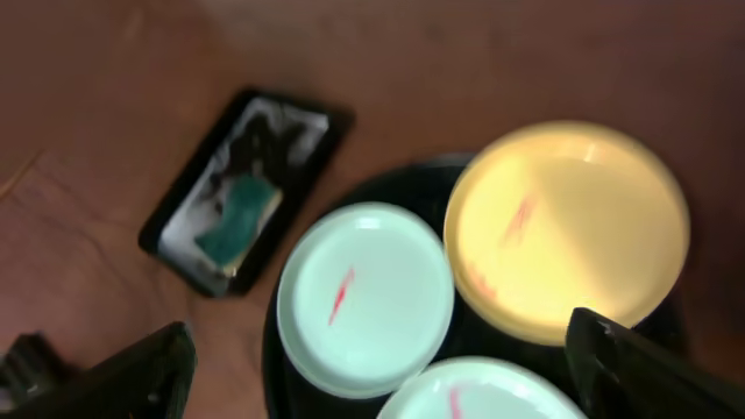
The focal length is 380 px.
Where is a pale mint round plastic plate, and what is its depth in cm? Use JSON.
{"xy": [366, 295], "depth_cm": 38.4}
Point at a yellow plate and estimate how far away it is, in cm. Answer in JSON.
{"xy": [567, 228], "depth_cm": 32.4}
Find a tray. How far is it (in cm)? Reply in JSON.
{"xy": [414, 186], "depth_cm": 41.2}
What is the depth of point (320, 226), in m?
0.416
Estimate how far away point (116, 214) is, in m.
0.593
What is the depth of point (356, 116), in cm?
49.4
